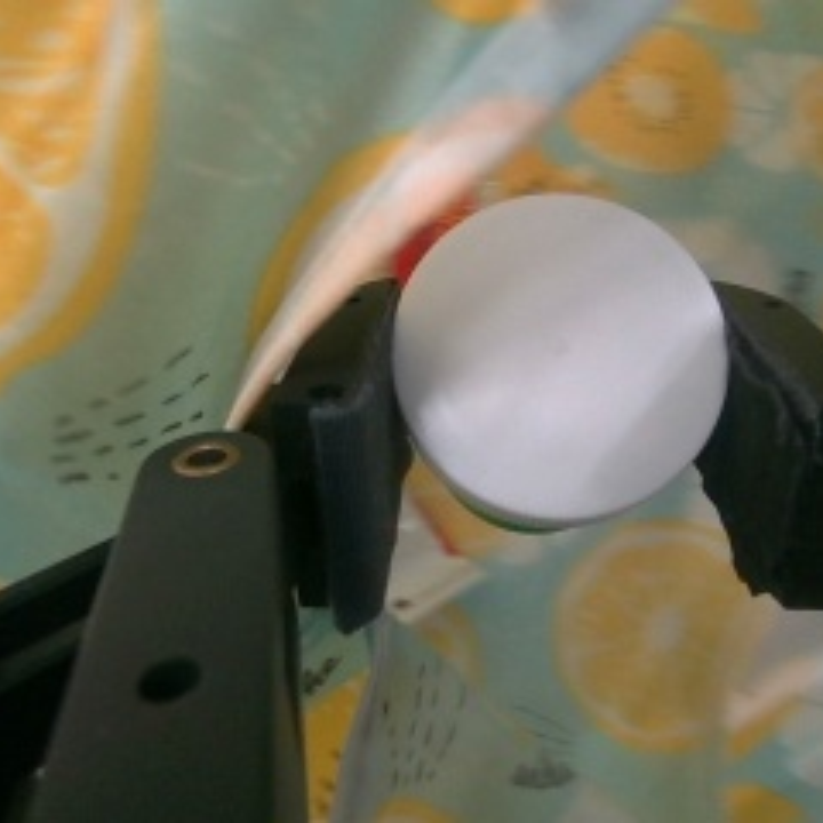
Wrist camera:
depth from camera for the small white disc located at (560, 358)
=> 0.093 m.
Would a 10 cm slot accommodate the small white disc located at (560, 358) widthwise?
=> Yes.
